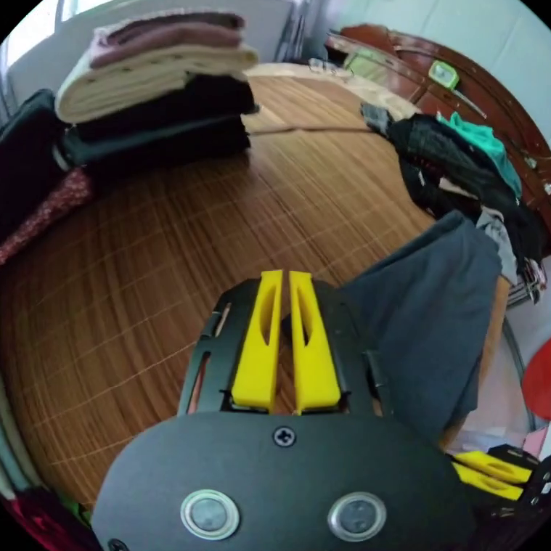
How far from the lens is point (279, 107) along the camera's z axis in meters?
0.620

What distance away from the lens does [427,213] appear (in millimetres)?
509

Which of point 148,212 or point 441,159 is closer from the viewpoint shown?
point 148,212

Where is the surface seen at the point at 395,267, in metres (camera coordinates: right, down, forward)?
(0.202, -0.014, 0.312)

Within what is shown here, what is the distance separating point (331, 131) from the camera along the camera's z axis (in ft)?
1.974

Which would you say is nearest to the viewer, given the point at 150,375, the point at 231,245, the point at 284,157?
the point at 150,375

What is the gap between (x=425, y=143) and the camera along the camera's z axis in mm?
536

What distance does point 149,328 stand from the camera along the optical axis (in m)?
0.258

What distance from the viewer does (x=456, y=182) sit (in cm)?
54.9

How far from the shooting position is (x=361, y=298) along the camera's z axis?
28.3cm

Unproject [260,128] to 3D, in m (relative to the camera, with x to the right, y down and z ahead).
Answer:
(-0.049, -0.433, 0.519)

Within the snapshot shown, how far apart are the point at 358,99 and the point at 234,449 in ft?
4.996

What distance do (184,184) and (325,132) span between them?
1.666 feet

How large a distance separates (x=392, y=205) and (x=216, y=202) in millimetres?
443

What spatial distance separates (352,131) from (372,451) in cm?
90.0

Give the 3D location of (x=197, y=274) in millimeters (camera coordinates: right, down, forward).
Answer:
(-120, -1, 306)

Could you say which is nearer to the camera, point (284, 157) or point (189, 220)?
point (189, 220)

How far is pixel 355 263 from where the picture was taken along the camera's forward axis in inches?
14.59

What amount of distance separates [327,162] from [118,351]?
0.615 metres

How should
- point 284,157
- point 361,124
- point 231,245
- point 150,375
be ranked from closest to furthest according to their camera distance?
point 150,375
point 231,245
point 284,157
point 361,124

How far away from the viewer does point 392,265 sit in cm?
31.6

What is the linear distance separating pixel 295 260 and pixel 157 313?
235 millimetres

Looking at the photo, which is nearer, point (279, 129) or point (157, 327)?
point (157, 327)
